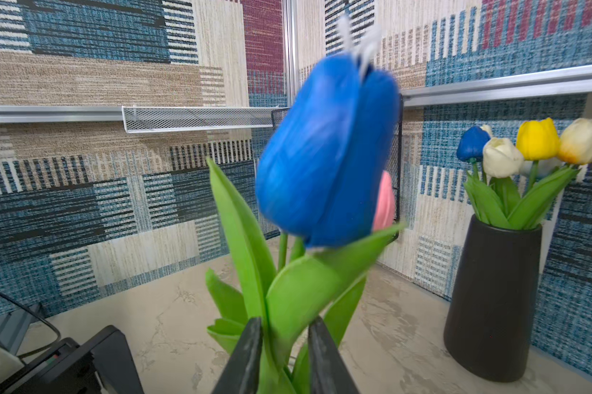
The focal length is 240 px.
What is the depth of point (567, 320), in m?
0.377
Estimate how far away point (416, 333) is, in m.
0.424
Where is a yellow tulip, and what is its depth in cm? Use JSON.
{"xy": [538, 136], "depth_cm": 26.5}
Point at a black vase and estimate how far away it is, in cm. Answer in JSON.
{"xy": [488, 327], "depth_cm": 32.6}
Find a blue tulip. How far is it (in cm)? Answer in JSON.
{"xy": [474, 139], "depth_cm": 30.3}
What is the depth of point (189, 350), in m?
0.419
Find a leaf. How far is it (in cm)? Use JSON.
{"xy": [228, 298], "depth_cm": 12.7}
